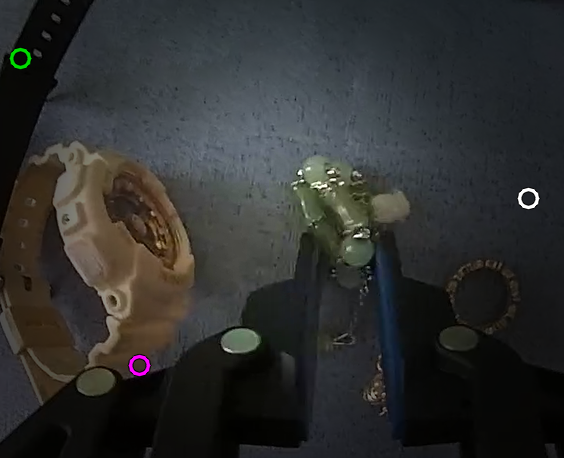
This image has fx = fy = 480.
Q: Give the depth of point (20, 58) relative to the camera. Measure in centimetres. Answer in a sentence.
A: The camera is 12.9 centimeters from point (20, 58).
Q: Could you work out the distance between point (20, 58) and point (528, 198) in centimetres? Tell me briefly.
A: Best guess: 16.3 centimeters.
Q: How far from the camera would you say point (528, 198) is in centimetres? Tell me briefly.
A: Around 13.1 centimeters.
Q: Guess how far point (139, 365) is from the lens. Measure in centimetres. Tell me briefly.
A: About 11.4 centimeters.
